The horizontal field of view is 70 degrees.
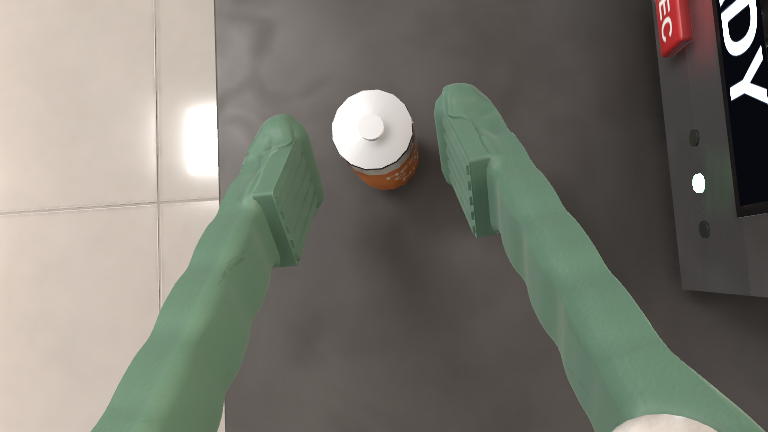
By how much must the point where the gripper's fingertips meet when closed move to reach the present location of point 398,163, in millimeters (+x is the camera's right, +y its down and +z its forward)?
(7, 5, 1)

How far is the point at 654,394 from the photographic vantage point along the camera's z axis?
3.05 inches

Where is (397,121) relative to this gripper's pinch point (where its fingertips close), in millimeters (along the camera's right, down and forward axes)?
(7, -8, -3)

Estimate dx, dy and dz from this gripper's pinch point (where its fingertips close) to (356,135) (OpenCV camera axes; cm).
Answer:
(-0.6, -0.4, -0.2)

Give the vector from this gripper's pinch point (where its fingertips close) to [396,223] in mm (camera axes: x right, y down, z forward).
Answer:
(7, 24, 42)

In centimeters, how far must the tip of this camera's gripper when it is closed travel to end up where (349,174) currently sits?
4.7

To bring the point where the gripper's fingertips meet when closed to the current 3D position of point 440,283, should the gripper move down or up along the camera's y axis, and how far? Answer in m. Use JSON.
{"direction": "down", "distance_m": 0.048}

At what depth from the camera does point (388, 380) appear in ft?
0.696

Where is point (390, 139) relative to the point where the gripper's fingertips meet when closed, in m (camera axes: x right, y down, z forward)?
(0.004, -0.002, -0.003)

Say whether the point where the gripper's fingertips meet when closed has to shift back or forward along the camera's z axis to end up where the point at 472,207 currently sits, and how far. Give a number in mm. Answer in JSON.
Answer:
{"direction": "back", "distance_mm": 31}

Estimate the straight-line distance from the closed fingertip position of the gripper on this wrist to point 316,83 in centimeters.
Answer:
6.5

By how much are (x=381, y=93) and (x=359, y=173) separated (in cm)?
2.9

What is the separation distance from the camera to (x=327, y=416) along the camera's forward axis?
0.213 meters

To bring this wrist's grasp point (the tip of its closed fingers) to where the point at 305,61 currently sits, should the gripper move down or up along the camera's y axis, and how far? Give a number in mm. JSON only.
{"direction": "up", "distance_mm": 42}

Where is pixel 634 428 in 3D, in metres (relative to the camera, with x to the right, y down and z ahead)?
(0.032, 0.027, 0.071)

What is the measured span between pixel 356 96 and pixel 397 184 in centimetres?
4.7

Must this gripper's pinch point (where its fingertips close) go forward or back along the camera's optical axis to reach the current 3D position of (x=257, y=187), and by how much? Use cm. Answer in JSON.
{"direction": "back", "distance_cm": 3.3}

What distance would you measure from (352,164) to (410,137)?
0.020 meters

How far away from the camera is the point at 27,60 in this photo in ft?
3.701

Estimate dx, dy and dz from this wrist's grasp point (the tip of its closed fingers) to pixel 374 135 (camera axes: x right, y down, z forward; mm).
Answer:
(-1, -3, -5)
